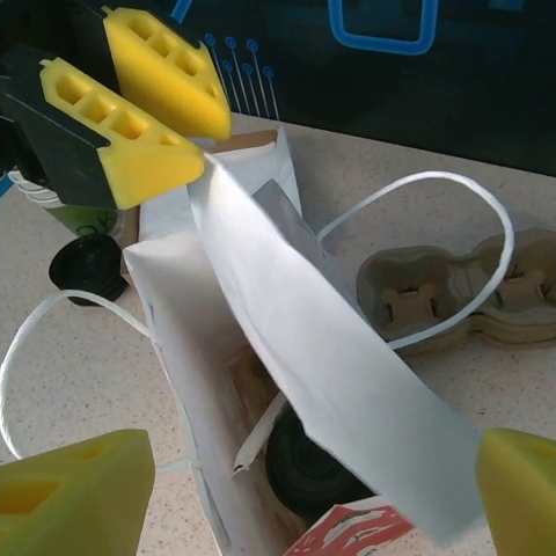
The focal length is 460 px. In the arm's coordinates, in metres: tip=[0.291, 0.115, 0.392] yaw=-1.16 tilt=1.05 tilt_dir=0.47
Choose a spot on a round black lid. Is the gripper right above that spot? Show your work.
Round black lid: at (312, 463)
Where the gripper would land: (351, 525)
Offset right in the image ~ -0.029 m
Offset up in the image ~ 0.048 m
Image right, in the arm's axes = (cos(yaw), sin(yaw)) = (cos(-1.16), sin(-1.16)) = (0.399, -0.917)
Image up, in the arm's axes = (-sin(yaw), cos(yaw)) = (0.917, 0.399)
Move = offset right * image right + offset up * image up = -0.029 * (0.399, -0.917) + 0.048 * (0.917, 0.399) = (0.032, 0.046) m
Goal = tip + move = (0.291, 0.115) + (0.032, 0.046) = (0.323, 0.161) m
Length of the move = sqrt(0.032**2 + 0.046**2) = 0.056 m
Lined up (within 0.02 m)? 0.056 >= 0.02, so no
